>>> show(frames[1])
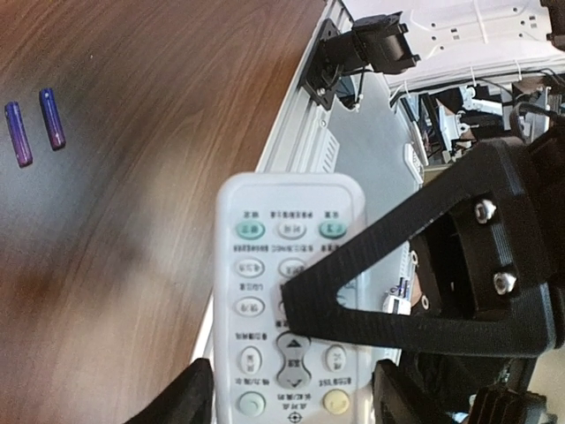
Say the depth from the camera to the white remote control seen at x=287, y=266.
around 9.3cm

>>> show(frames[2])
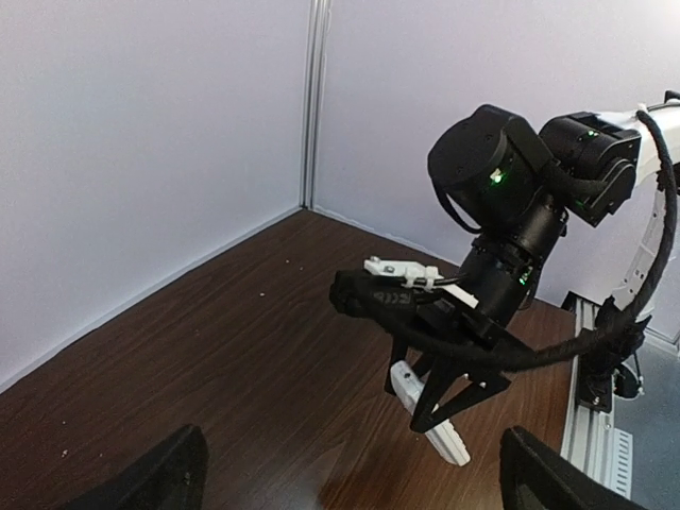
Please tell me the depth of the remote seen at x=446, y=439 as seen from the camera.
around 28.0cm

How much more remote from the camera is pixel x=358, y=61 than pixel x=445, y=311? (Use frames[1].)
around 29.5cm

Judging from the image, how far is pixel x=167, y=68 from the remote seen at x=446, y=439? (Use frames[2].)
around 65.0cm

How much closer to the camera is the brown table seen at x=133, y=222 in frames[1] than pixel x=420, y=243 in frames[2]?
65.0cm

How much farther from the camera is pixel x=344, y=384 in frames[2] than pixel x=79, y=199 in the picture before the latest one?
30.3cm

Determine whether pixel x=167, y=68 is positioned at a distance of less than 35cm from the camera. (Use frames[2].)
no

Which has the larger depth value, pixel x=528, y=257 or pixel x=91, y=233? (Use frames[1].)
pixel x=91, y=233

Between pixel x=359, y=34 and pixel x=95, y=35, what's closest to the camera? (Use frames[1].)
pixel x=95, y=35

